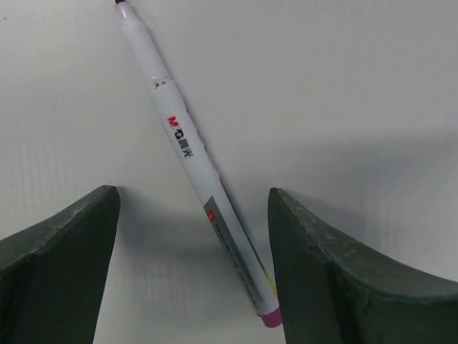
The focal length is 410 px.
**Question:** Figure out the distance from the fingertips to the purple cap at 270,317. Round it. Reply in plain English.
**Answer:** Measured at the fingertips, my distance to the purple cap at 270,317 is 5 centimeters.

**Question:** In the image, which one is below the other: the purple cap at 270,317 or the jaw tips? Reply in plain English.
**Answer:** In the image, the purple cap at 270,317 is below the jaw tips.

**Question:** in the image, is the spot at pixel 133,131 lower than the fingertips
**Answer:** No.

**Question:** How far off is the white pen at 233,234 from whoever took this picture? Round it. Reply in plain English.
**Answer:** Looking through the camera, the white pen at 233,234 is about 15 centimeters away.

